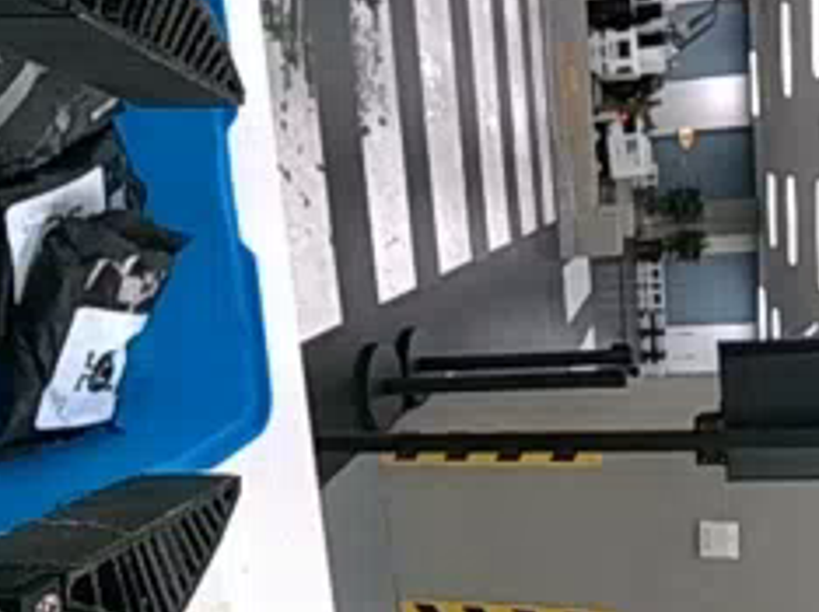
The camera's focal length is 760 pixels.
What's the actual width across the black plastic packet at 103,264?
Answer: 2.2 inches
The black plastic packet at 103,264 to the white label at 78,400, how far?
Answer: 2.9 inches
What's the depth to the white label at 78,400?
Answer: 15.3 inches
